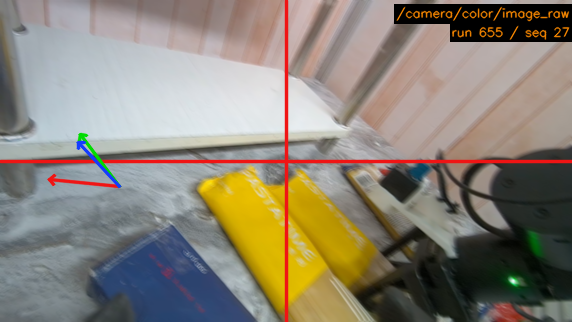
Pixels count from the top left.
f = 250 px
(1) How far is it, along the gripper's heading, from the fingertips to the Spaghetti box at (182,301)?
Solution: Approx. 5.9cm.
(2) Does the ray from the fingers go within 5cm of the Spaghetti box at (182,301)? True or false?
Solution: False
